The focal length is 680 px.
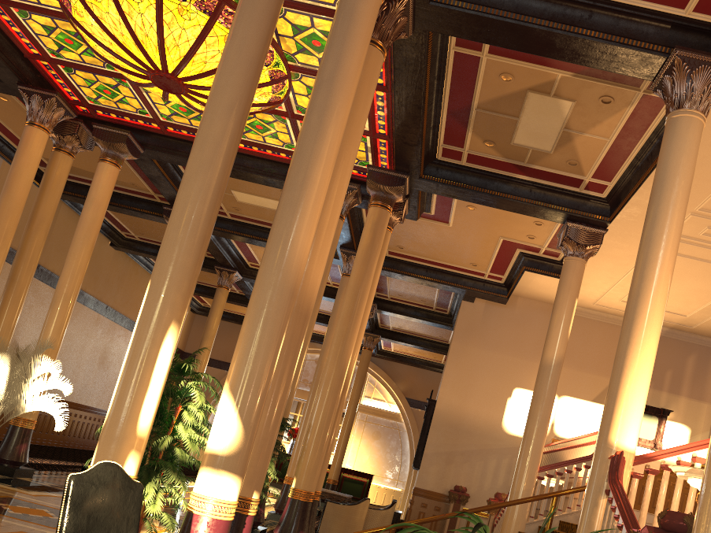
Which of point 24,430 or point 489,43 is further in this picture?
point 24,430

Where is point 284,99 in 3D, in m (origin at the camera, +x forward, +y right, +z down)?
(10.12, -1.00, -2.26)

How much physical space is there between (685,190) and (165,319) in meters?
4.77

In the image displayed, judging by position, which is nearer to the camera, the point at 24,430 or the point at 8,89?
the point at 24,430

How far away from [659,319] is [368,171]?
578 cm

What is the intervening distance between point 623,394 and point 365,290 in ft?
17.0

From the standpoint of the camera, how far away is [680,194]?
251 inches

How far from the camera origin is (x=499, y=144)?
32.3 feet

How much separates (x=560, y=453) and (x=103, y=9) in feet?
35.4

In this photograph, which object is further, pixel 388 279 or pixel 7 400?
pixel 388 279

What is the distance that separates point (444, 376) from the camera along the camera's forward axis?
15843mm

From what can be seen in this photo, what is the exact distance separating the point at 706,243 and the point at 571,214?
253 cm

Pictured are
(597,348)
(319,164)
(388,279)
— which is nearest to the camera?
(319,164)

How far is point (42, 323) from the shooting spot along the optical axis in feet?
58.9

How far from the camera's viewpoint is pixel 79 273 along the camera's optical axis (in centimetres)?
1178

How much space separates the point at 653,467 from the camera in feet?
18.8

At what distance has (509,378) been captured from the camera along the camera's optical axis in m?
15.7

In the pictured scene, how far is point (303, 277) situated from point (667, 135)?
3.71 metres

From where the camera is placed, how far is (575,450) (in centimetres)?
1211

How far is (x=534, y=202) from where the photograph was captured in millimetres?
10600

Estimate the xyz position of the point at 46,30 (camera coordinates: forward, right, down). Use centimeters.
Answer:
(1047, -427, -317)

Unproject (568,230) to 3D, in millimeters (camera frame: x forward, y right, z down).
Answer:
(10693, 3293, -565)

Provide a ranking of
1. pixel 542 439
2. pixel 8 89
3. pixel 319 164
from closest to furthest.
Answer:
pixel 319 164 → pixel 542 439 → pixel 8 89
